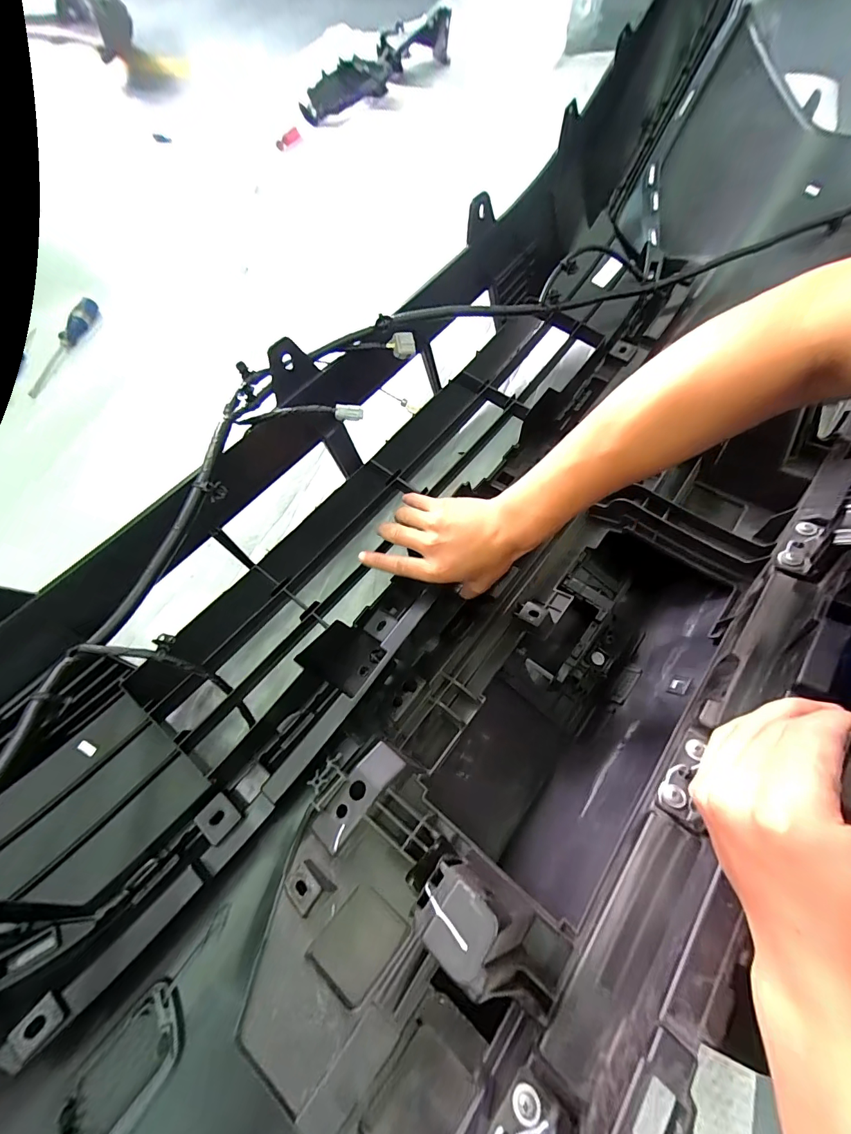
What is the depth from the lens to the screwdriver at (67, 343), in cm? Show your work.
Edge pixels: (99, 307), (28, 394)
Physical span parallel to the image plane ≈ 21.4 cm
Span in pixels = √((99 − 28)² + (394 − 307)²) = 112 px
Focal length ≈ 420 px
Distance from the camera = focal length × physical span / span in pixels = 420 × 21.4 / 112 = 80.2 cm
